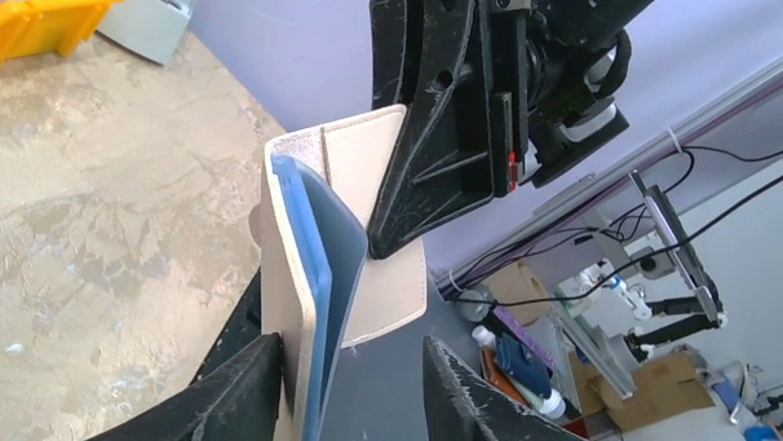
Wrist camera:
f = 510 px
Since the beige-tan bifold card holder seen at [348, 153] won't move, the yellow bin seen at [23, 27] must go to the right in the image to meet it.
toward the yellow bin seen at [23, 27], the camera-relative depth direction for the beige-tan bifold card holder seen at [348, 153]: farther
The answer for where the beige-tan bifold card holder seen at [348, 153] is vertically in the image relative to the yellow bin seen at [23, 27] is down.
